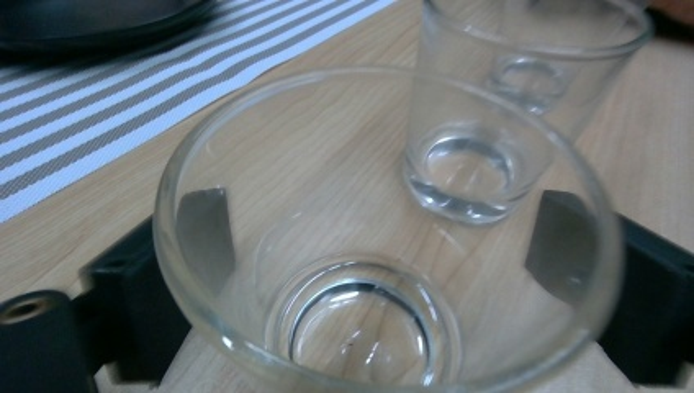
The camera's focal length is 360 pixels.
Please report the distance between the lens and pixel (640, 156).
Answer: Maybe 19.7 centimetres.
